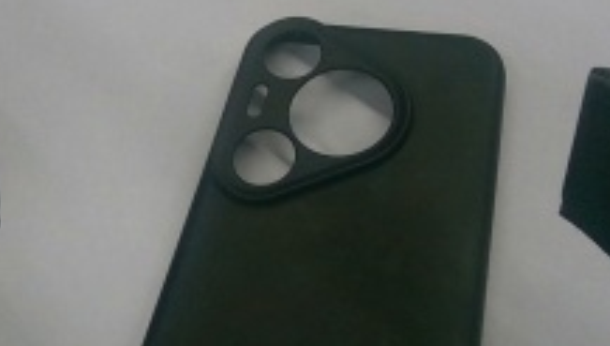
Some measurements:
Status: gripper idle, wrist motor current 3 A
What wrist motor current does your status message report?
The status message reports a wrist motor current of 3 A.

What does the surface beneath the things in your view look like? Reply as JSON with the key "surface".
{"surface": "plain, pale grey or white"}

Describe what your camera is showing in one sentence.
A dark phone case with camera cutouts lies on a pale surface, with part of another dark object at the right edge.

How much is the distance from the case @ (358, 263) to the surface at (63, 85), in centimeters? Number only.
12.3

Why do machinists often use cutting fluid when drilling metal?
Cutting fluid cools and lubricates the drill bit, which helps it last longer and cut more cleanly.

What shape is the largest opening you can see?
The largest opening is round.

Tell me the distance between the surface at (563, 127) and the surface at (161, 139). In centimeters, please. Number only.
11.5

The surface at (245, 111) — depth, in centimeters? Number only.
17.5

